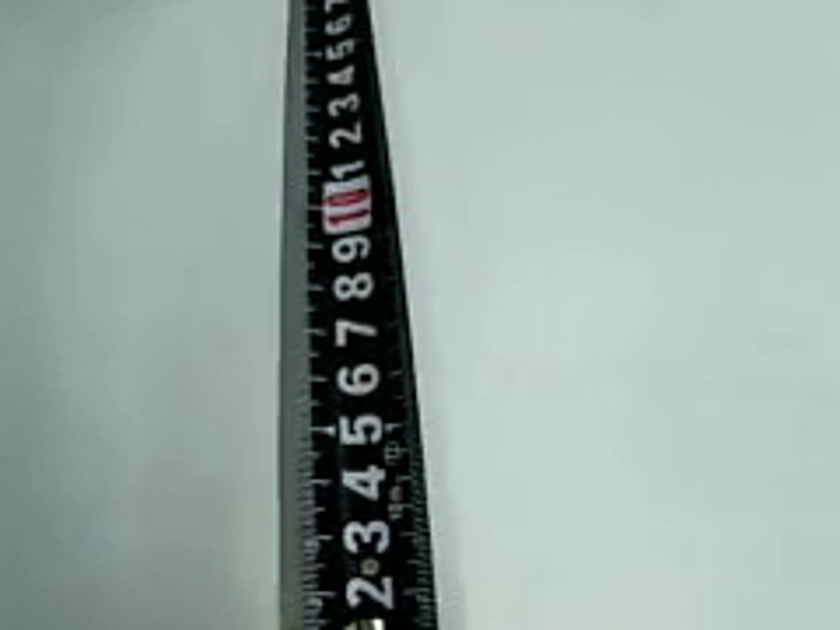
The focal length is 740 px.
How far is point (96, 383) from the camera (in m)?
0.147
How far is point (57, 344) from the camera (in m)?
0.151
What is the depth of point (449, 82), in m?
0.182
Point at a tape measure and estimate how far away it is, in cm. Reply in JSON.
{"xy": [358, 537], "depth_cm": 12.7}
